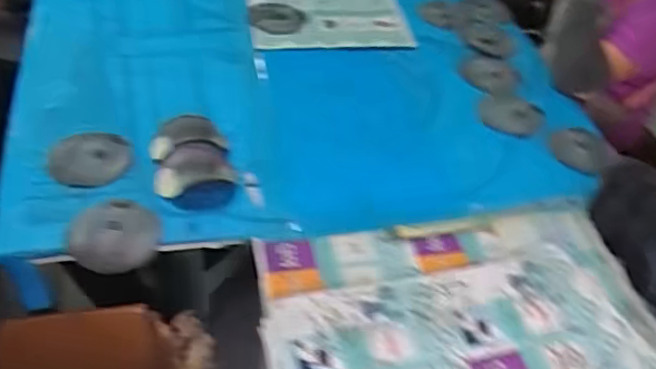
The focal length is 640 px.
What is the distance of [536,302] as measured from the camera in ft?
3.438

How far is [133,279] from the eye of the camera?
1.849m

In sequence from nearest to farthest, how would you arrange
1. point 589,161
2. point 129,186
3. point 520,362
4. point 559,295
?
point 520,362
point 559,295
point 129,186
point 589,161

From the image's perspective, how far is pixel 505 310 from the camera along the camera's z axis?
1.025 m

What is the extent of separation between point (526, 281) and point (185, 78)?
91.6 cm

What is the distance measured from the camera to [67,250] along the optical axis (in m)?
1.095

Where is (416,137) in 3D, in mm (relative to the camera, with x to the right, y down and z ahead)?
(188, -99, 1362)

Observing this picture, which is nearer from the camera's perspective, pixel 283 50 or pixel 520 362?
pixel 520 362

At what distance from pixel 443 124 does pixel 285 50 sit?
0.442 m

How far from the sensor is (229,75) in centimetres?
151.9

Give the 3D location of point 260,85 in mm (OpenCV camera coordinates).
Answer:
(-156, -229, 1488)

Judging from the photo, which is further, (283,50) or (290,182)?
(283,50)

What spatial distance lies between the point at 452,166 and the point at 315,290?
449 mm

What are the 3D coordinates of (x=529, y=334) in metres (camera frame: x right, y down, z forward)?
(0.314, 0.235, 0.997)

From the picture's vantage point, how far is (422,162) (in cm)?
133.8

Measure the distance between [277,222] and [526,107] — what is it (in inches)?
25.71

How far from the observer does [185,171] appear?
1.183 metres

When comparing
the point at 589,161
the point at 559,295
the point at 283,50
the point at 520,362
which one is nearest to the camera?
the point at 520,362

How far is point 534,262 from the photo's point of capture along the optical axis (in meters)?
1.105

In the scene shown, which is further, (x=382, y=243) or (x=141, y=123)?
(x=141, y=123)

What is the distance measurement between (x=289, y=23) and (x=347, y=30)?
15.5cm

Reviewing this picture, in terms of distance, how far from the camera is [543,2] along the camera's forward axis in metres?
1.999

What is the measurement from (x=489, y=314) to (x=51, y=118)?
3.106ft
